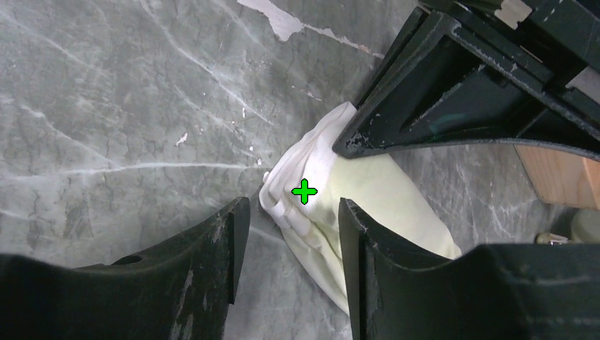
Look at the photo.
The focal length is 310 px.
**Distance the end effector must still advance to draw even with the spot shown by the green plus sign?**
0.8 centimeters

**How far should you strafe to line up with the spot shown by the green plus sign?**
0.5 centimeters to the right

